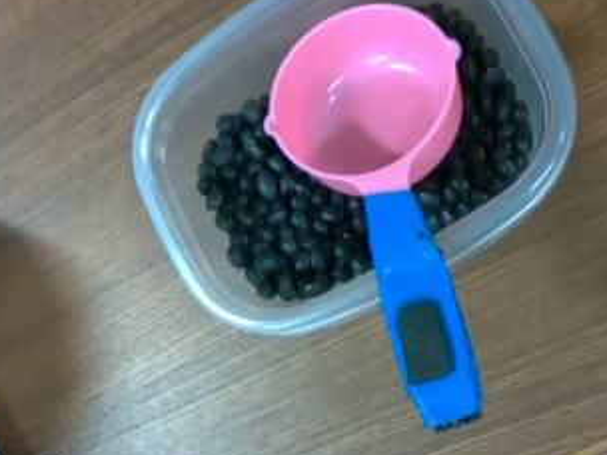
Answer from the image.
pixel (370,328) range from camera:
303 millimeters
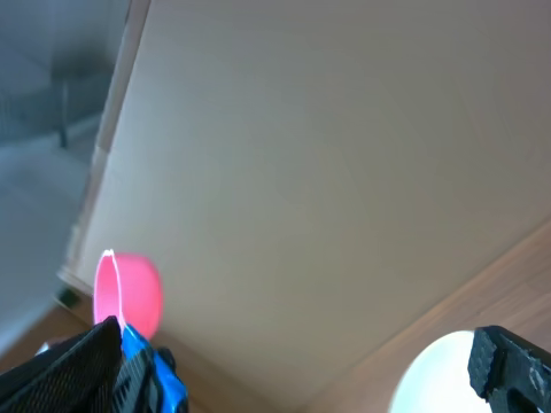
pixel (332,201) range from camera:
690 millimeters
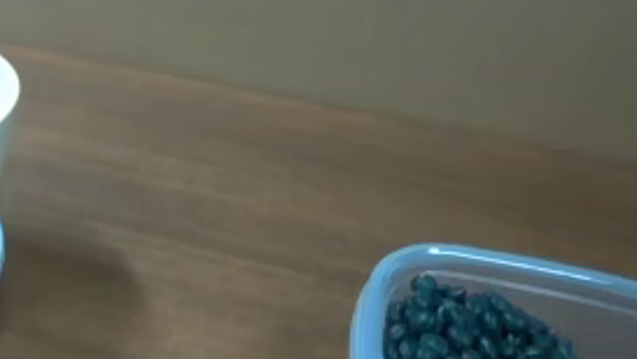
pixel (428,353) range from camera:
284 millimeters
